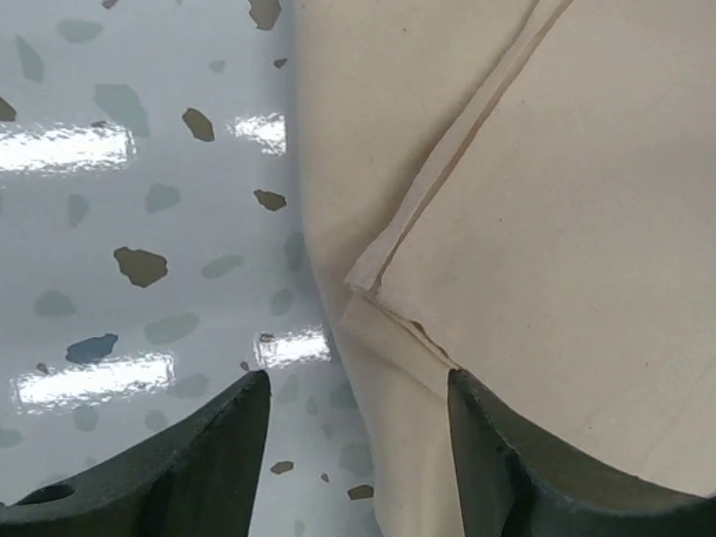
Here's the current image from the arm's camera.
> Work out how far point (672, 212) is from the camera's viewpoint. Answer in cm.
That's 21.1 centimeters.
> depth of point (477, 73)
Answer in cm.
Around 20.4 centimeters.
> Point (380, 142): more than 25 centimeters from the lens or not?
no
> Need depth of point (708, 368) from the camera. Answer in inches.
Roughly 8.5 inches from the viewpoint.
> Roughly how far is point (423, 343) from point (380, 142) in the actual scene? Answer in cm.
Around 7.4 centimeters.
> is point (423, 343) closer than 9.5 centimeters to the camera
no
